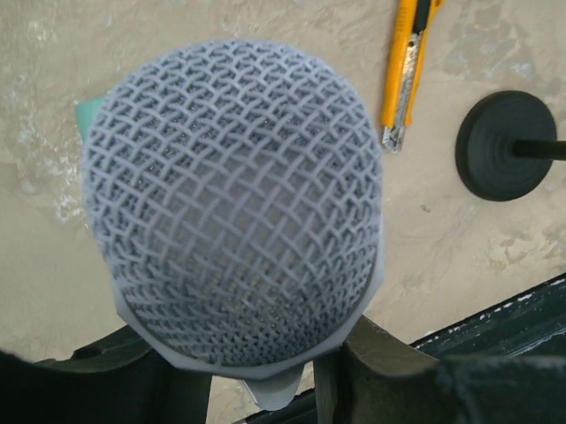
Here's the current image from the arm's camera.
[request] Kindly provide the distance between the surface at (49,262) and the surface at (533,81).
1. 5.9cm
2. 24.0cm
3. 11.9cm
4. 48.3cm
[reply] 4
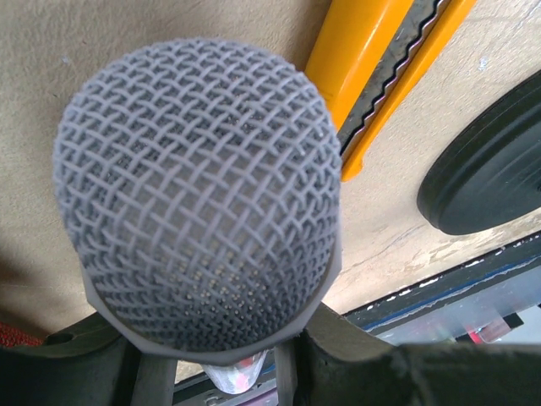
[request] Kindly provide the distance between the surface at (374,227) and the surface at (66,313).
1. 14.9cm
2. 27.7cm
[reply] 1
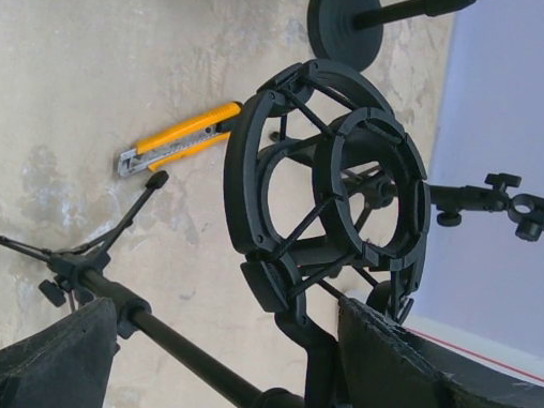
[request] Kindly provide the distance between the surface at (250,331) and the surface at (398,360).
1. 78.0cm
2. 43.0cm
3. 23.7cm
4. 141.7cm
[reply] 2
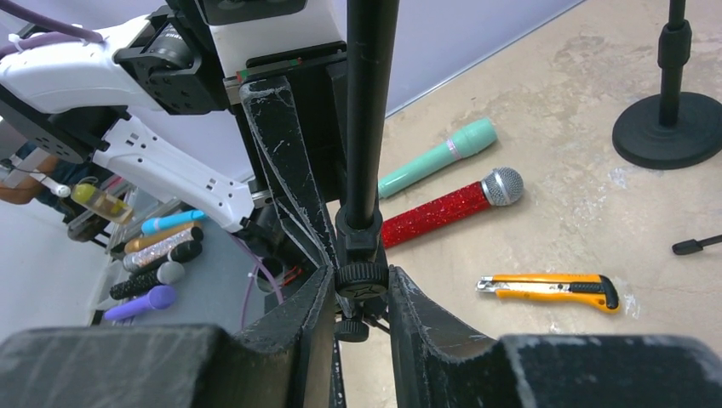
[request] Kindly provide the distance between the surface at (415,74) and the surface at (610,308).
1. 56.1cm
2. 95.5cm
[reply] 1
